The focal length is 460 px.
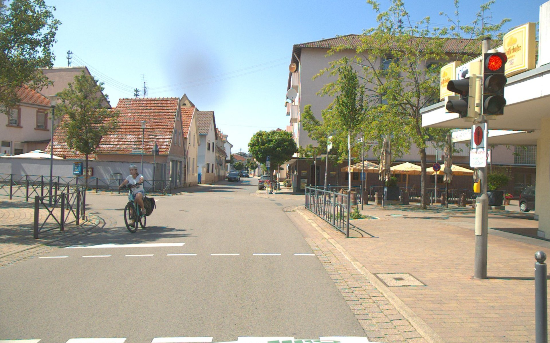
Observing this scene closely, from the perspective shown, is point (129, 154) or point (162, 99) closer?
point (129, 154)

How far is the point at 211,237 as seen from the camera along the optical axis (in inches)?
427

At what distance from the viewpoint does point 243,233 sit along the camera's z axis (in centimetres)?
1155

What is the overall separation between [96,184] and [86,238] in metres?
24.7

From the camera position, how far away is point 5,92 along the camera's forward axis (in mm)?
12619

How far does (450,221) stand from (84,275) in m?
10.9

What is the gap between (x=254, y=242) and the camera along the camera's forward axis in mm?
9977

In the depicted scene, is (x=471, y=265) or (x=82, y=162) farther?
(x=82, y=162)

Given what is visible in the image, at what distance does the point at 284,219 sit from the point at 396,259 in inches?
310

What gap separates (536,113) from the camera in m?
10.2

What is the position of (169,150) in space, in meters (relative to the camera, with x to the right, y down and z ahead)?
(-8.88, -1.41, 37.43)

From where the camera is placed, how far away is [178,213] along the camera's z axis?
18.1m

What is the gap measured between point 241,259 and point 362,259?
2052 millimetres

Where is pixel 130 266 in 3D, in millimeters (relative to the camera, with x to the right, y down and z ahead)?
(-2331, 1467, 7230)

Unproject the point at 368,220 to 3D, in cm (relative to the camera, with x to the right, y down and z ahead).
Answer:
(276, 153, 1439)

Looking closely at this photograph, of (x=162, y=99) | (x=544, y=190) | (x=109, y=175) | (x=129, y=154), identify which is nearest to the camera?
(x=544, y=190)

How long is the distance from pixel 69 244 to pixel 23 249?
42.3 inches

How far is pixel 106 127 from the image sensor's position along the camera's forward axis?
1366 inches

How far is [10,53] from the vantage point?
11.2 metres

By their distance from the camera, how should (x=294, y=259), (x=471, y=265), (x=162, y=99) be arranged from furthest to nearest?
(x=162, y=99) > (x=294, y=259) > (x=471, y=265)

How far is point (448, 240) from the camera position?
998 cm

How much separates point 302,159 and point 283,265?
32.8 m

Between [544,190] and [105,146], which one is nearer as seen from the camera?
[544,190]
